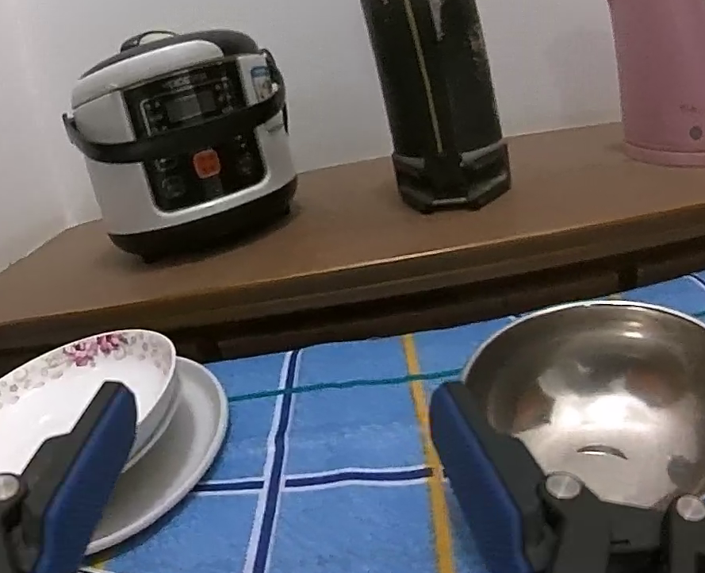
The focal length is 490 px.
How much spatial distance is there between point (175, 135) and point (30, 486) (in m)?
0.36

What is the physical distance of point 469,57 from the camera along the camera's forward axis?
0.38 metres

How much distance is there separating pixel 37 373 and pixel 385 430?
25.3cm

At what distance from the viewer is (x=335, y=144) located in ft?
2.30

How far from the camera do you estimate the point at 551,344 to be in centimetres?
21.2

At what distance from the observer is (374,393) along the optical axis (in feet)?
0.92

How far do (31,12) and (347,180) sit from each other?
24.11 inches

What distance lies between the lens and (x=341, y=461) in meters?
0.23

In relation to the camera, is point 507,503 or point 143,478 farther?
point 143,478

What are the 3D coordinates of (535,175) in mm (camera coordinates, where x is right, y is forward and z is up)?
(195, 477, 112)

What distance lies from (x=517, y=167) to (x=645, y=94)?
0.18 meters

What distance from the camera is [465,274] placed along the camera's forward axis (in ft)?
1.14

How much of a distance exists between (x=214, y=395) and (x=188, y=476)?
68 mm

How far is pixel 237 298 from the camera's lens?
0.35m

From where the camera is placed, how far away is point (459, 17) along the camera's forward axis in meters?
0.36

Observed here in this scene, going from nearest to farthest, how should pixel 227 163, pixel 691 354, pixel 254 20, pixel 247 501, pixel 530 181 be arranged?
1. pixel 691 354
2. pixel 247 501
3. pixel 227 163
4. pixel 530 181
5. pixel 254 20

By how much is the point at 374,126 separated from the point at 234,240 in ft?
1.11

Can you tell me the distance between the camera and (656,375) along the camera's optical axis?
18.9 cm

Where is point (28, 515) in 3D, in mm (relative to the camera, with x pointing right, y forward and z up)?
(-52, 61, -39)

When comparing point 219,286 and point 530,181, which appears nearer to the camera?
point 219,286

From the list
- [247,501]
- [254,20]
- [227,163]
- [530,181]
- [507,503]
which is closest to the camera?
[507,503]

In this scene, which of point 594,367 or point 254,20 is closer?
point 594,367

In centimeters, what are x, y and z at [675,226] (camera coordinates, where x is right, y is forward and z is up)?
(26.7, 33.2, 4.4)
